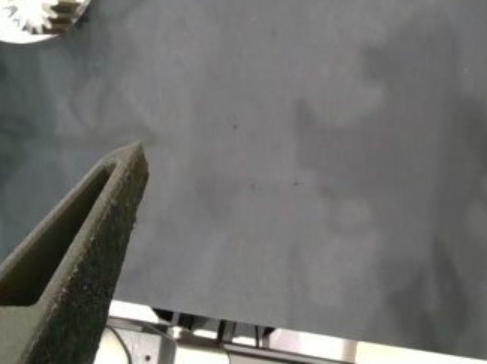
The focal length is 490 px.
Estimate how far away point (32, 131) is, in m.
0.376
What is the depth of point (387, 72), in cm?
31.0
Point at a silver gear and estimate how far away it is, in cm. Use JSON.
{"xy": [44, 6], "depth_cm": 30.5}
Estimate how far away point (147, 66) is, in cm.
34.2
